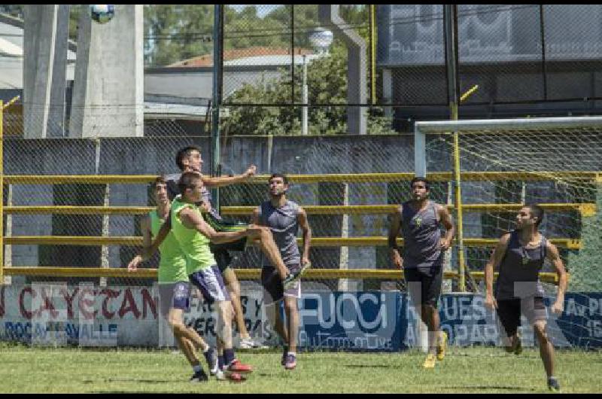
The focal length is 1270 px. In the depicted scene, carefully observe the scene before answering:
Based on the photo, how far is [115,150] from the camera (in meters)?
18.5

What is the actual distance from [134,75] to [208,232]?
11.2 m

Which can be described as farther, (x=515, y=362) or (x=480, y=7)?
(x=480, y=7)

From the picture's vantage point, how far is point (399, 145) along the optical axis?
57.7ft

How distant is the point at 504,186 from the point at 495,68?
32.2 ft

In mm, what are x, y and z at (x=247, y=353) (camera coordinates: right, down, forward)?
(-665, 1902, 15656)

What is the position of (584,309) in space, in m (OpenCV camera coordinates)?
(3.41, 1.32, 15.25)

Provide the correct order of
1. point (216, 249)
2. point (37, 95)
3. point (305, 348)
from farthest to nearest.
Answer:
point (37, 95) → point (305, 348) → point (216, 249)

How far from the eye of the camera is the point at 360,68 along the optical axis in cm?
2116

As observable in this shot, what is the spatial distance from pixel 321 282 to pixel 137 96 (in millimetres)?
6159

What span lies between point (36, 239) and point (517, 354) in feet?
24.6

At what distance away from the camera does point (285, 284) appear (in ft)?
43.9

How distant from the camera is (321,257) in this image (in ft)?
58.4

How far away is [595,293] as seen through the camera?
15.2 meters

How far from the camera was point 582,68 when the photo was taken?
82.6ft

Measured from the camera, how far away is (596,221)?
1612 centimetres

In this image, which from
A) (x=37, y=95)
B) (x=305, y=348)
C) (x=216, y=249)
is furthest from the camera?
(x=37, y=95)

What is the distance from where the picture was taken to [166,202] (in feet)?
44.4

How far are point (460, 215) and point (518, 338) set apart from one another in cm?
361

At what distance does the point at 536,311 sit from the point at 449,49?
5887 mm

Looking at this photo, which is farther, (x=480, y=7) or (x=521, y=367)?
(x=480, y=7)

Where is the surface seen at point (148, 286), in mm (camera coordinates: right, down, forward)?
(-2109, 1203, 17531)

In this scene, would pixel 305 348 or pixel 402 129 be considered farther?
pixel 402 129
